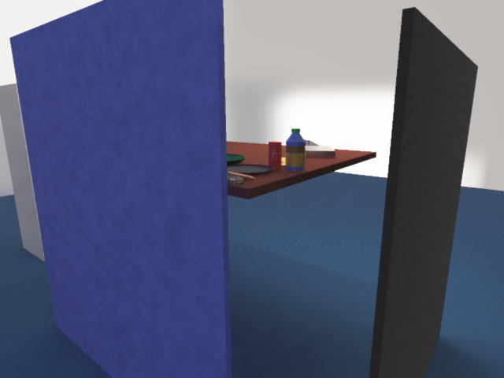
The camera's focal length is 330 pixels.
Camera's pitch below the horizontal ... 13°
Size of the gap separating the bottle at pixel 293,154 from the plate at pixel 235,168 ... 5 centimeters
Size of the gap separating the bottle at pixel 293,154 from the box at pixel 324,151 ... 25 centimeters
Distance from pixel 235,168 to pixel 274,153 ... 14 centimeters
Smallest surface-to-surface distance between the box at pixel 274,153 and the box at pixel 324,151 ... 29 centimeters
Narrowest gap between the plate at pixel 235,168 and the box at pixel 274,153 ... 1 centimeter
